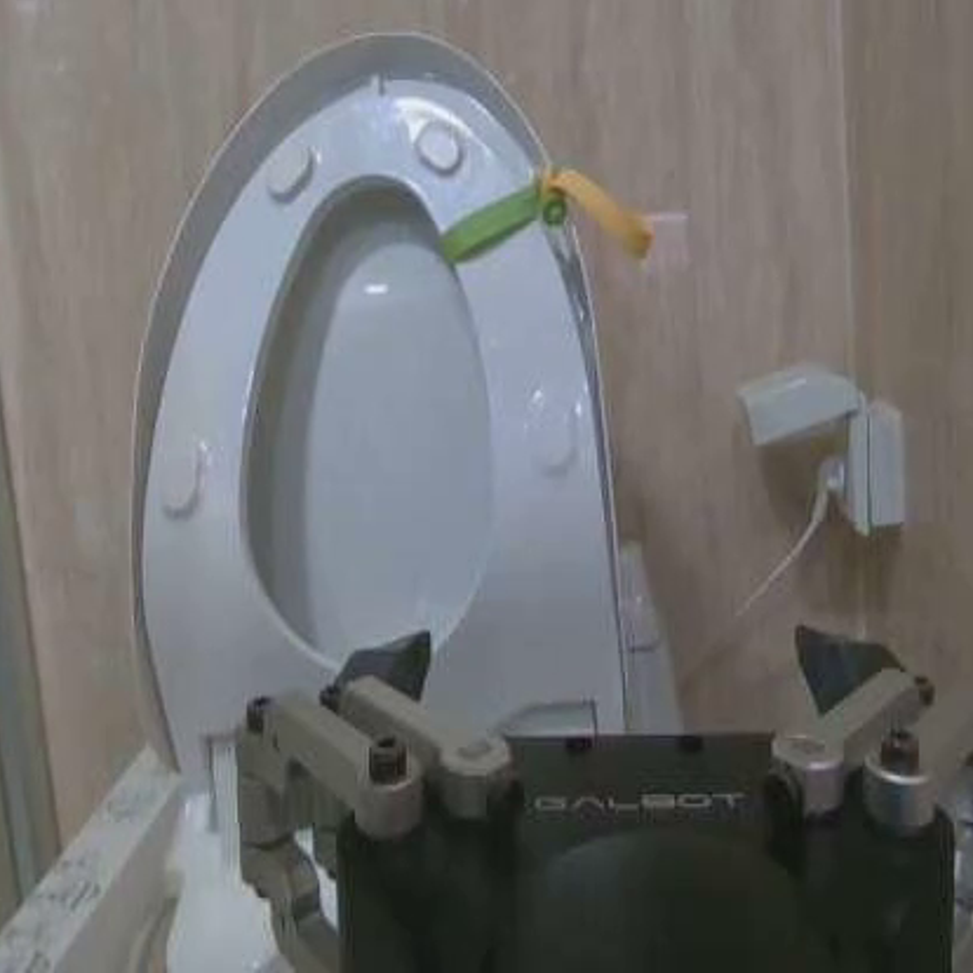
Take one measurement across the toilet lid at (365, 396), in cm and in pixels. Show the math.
True size ≈ 36.8 cm
Edges: (136, 422), (594, 371)
Size in pixels = √((594 - 136)² + (422 - 371)²) = 461 px
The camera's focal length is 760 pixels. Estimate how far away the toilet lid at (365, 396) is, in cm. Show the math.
Depth = focal length × true size / size in pixels = 760 × 36.8 / 461 = 60.7 cm
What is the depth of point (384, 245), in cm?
65.8
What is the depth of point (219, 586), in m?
0.585
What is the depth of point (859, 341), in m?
0.904
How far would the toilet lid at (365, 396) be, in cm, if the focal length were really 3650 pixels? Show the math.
Depth = focal length × true size / size in pixels = 3650 × 36.8 / 461 = 291.4 cm
